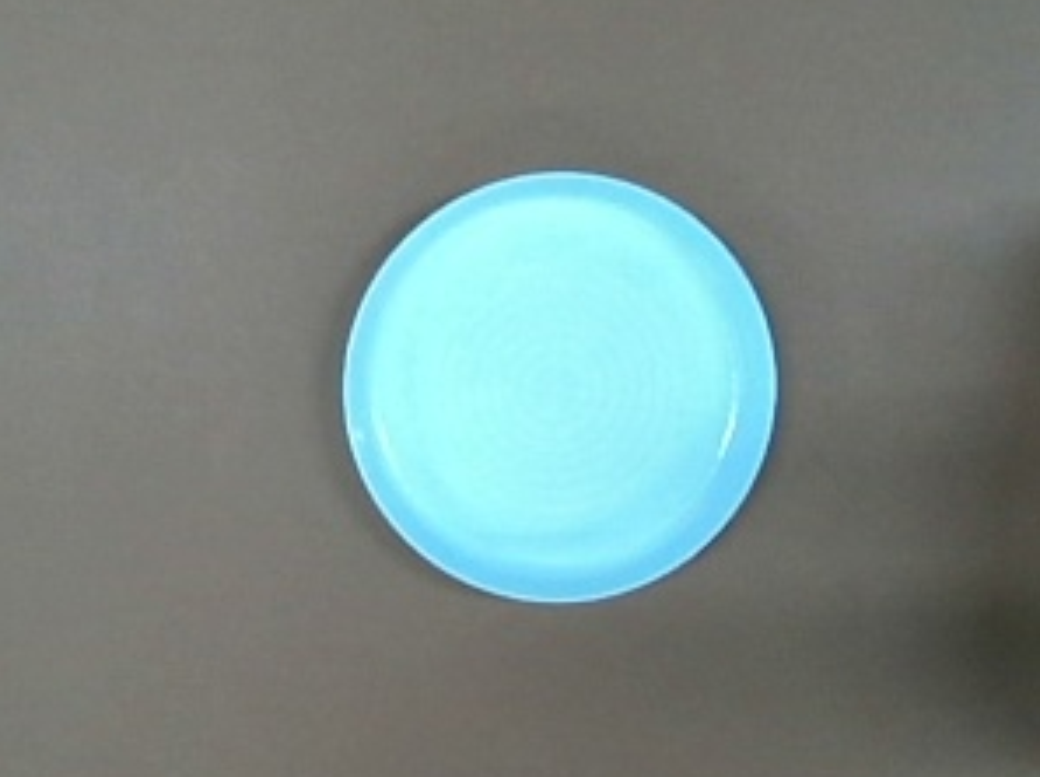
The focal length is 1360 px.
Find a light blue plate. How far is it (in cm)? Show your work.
Location: (565, 362)
Endpoints: (344, 386), (775, 386)
Size in the image = 775 - 344 = 431 px
Real size ≈ 18.7 cm
Distance from the camera = focal length × real size / size in the image = 1360 × 18.7 / 431 = 59.0 cm
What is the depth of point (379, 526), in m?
0.612
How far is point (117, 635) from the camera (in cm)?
62.0
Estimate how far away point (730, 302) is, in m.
0.587
